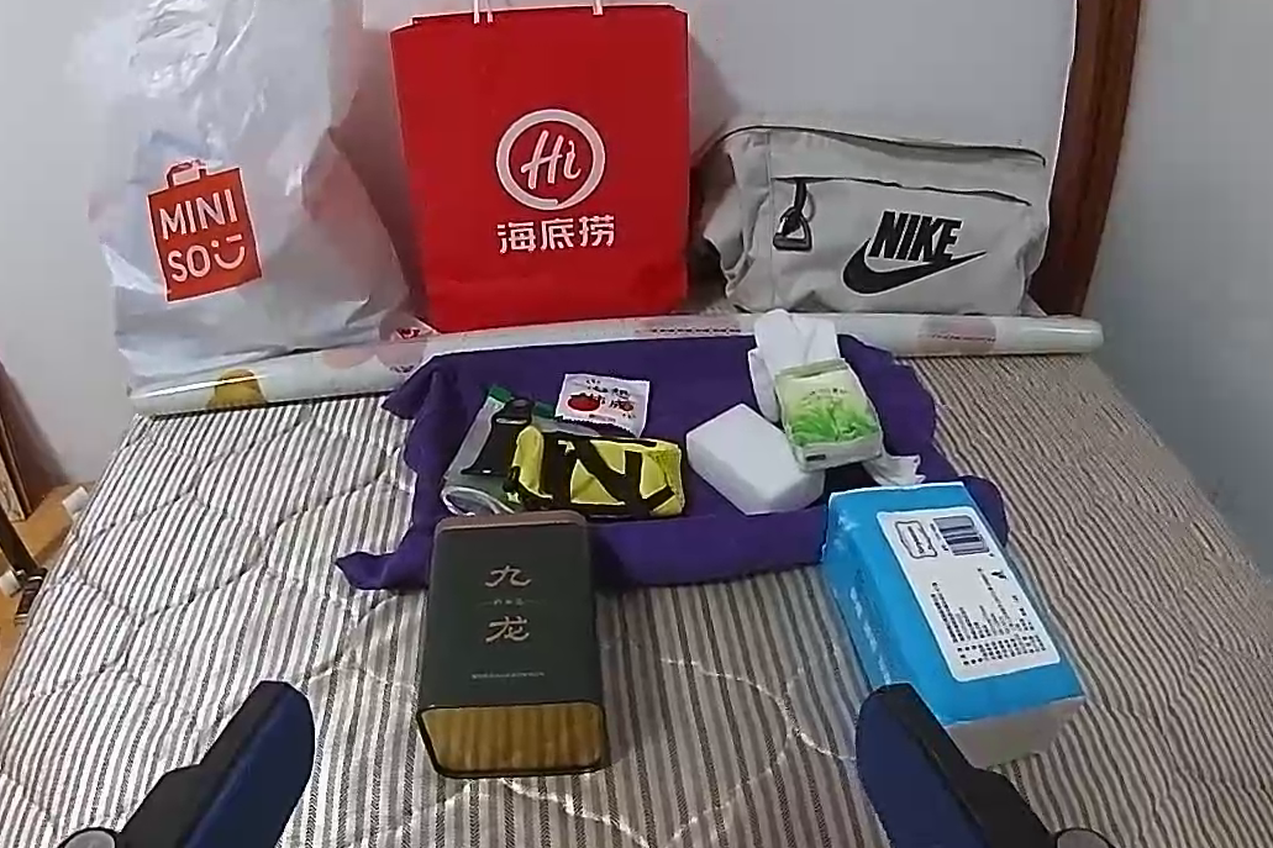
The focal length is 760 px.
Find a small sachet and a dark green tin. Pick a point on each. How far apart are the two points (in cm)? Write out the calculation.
Small sachet: at (601, 401), depth ≈ 54.9 cm
Dark green tin: at (513, 654), depth ≈ 32.2 cm
Offset across the image ≈ 14.1 cm
Depth offset = 54.9 − 32.2 = 22.7 cm
Total distance = √(offset across the image² + depth offset²) = √(14.1² + 22.7²) = 26.7 cm
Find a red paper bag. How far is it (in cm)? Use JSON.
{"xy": [550, 173], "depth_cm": 56.7}
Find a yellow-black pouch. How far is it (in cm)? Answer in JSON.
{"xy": [593, 475], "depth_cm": 46.4}
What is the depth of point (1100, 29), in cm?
56.8
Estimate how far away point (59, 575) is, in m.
0.444
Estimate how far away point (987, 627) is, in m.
0.323
